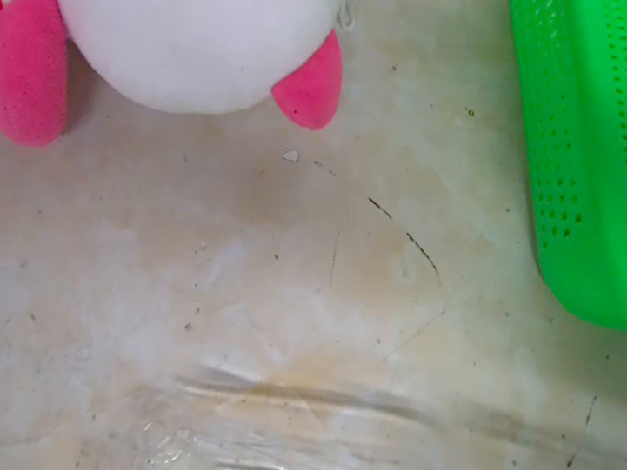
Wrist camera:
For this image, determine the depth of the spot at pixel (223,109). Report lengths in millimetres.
226 millimetres
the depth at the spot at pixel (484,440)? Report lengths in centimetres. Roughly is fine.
27 centimetres
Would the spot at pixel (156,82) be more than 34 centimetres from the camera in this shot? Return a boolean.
false
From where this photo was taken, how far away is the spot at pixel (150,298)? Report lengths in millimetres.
246 millimetres
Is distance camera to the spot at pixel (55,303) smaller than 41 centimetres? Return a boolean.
true
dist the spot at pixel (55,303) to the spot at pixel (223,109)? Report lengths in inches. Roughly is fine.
4 inches
